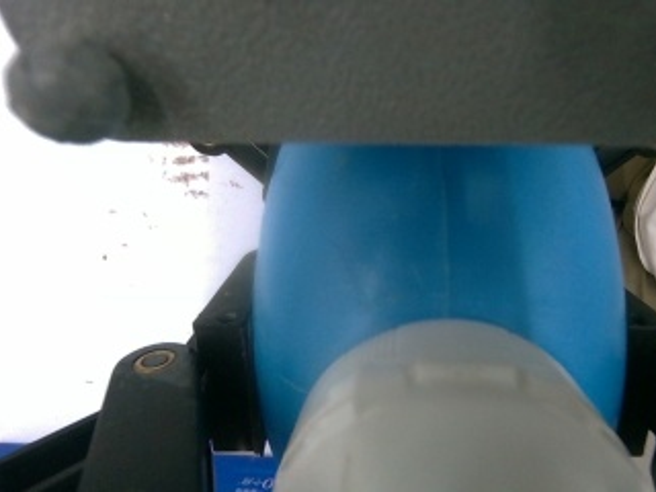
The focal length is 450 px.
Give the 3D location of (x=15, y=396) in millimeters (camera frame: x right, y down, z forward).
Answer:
(-226, 110, 342)

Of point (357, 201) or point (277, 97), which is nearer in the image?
point (277, 97)

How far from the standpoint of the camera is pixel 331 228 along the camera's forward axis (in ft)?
0.24

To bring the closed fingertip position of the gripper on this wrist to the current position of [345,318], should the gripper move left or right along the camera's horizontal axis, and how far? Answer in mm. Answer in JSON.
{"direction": "left", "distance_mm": 17}

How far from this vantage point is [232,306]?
8.7 centimetres

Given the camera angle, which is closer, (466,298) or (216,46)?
(216,46)

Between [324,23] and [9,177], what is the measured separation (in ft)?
1.13

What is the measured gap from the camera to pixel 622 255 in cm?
38.2

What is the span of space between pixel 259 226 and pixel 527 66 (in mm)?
267

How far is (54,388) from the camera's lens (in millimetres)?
337

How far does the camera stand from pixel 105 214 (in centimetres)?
30.7

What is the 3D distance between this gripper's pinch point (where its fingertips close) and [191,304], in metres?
0.23

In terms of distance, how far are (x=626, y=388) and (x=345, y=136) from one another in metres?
0.07

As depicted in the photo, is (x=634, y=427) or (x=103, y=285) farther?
(x=103, y=285)

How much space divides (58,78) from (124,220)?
291 mm

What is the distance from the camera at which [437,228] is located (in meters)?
0.07

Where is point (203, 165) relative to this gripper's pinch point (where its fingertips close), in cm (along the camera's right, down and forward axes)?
(-9.8, -6.0, 18.1)

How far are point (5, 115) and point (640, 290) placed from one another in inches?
19.52

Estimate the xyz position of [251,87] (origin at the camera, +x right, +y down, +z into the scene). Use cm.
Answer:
(-0.7, -1.4, 4.1)

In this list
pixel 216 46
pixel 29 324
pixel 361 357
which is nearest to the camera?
pixel 216 46

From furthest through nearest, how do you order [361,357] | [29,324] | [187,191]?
[29,324] > [187,191] > [361,357]

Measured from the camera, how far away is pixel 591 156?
0.252 feet

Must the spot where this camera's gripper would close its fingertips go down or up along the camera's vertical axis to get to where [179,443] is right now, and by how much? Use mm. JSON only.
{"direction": "down", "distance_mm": 18}

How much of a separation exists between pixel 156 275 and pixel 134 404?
0.26m

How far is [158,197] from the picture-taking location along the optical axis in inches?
11.84

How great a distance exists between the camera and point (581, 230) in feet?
0.23

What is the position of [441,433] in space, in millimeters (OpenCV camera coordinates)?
(13, 21, 49)
